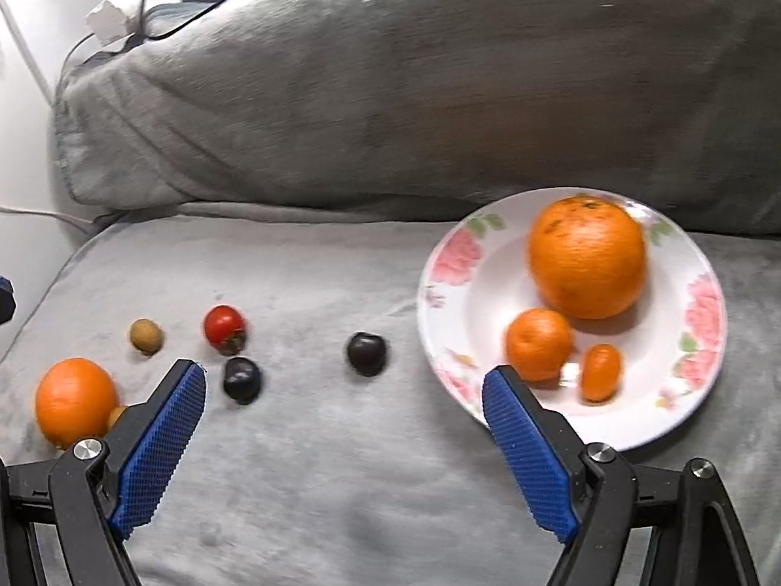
Prompt: Gust hitting the large orange located at column 586, row 252 on its outward-facing side: would it move right or left in the photo?
Options: left | right
Response: left

Prompt: The small orange fruit located at column 539, row 341 never gets reached by a sideways scan starting at the image centre if the scan goes which way, right or left?
Options: right | left
Response: left

Prompt: A rope from the camera is just long enough to reach the large orange located at column 586, row 252. Would it reach the red tomato located at column 223, row 326 too?
Options: yes | no
Response: no

Prompt: If a point cloud filter discards everything nearer than a cutoff distance, which of the red tomato located at column 223, row 326 or the small orange fruit located at column 539, row 341 could survive while the other is cut?
Options: the red tomato | the small orange fruit
Response: the red tomato

Prompt: Of the large orange located at column 586, row 252 or the red tomato located at column 223, row 326, which would a left-moving sweep hit last?
Options: the large orange | the red tomato
Response: the red tomato

Prompt: If a cloth is pulled across the picture starting from the right edge, which gets covered first: the small orange fruit located at column 539, row 341 or the red tomato located at column 223, row 326?
Options: the small orange fruit | the red tomato
Response: the small orange fruit

